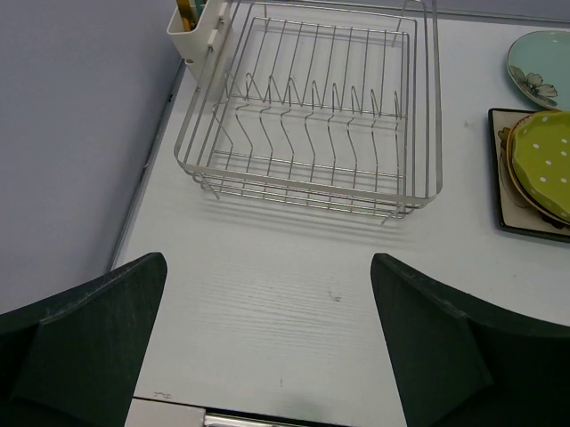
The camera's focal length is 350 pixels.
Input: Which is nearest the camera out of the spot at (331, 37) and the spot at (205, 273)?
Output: The spot at (205, 273).
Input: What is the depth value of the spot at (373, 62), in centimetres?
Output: 60.3 centimetres.
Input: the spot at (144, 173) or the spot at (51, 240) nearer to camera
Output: The spot at (51, 240).
